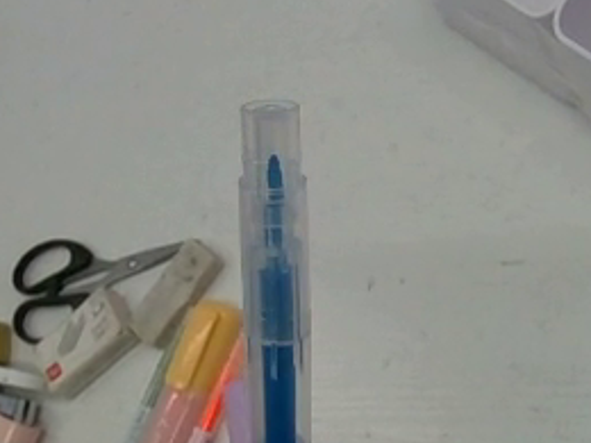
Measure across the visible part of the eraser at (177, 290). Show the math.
True span ≈ 5.5 cm
Edge pixels: (140, 340), (208, 249)
Span in pixels = √((208 − 140)² + (340 − 249)²) = 114 px
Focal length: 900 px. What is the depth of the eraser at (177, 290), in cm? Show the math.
Depth = focal length × true span ÷ span in pixels = 900 × 5.5 ÷ 114 = 43.4 cm
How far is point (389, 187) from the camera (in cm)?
40.7
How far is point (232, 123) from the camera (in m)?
0.457
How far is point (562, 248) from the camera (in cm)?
36.4
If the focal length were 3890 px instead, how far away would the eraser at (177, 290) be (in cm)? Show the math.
Depth = focal length × true span ÷ span in pixels = 3890 × 5.5 ÷ 114 = 187.7 cm
